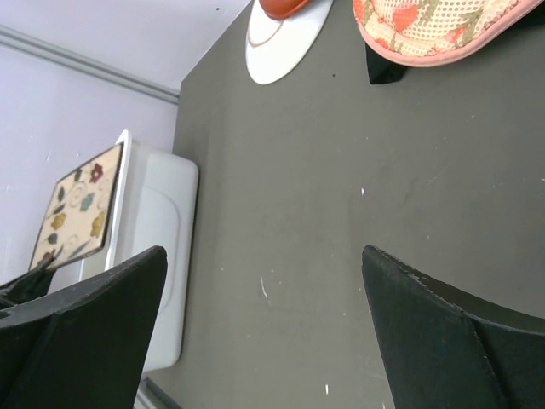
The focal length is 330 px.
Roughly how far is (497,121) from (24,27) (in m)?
0.885

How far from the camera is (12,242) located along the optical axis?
68.6cm

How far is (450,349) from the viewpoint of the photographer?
0.078 metres

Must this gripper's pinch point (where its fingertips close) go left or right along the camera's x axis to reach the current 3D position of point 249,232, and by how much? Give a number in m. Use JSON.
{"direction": "left", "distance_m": 0.027}

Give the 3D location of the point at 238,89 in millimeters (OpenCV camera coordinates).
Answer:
(-58, -202, 572)

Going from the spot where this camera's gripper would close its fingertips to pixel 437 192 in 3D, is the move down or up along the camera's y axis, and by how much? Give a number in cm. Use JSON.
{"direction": "up", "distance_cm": 3.1}

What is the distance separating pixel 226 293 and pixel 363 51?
361mm

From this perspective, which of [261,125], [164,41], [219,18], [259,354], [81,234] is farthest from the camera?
[164,41]

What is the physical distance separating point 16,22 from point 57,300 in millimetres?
865

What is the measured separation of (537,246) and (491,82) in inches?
4.62

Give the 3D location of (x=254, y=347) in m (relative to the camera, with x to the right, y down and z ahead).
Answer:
(-0.022, 0.173, 0.410)

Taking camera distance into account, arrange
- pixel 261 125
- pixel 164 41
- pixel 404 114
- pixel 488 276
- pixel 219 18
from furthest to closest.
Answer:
pixel 164 41
pixel 219 18
pixel 261 125
pixel 404 114
pixel 488 276

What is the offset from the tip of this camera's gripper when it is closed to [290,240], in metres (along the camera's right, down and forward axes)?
(0.025, 0.018, 0.238)

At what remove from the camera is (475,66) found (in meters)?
0.244

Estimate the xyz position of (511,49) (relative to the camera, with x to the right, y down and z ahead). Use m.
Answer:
(0.163, -0.108, 0.225)

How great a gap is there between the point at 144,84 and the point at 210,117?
0.324m

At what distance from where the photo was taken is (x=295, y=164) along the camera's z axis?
40.5cm

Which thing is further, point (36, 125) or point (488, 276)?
point (36, 125)

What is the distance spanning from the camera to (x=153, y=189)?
567mm

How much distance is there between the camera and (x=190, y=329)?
0.568 meters

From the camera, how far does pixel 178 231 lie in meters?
0.592

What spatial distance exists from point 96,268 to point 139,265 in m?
0.730

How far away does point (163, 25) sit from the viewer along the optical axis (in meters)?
0.672

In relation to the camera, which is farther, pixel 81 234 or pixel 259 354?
pixel 81 234

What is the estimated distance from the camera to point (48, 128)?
2.440ft

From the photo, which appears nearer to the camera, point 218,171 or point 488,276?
point 488,276

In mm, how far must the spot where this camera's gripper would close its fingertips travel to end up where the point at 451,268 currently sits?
157
